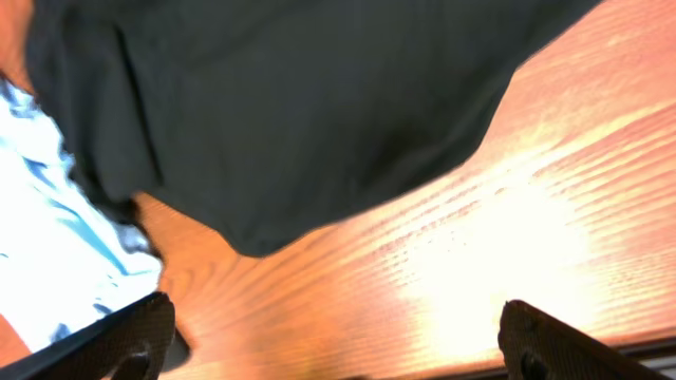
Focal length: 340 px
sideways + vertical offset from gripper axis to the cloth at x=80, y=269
left 269 mm, down 157 mm
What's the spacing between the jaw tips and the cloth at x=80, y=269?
376 mm
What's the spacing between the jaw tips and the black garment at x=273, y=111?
213 mm
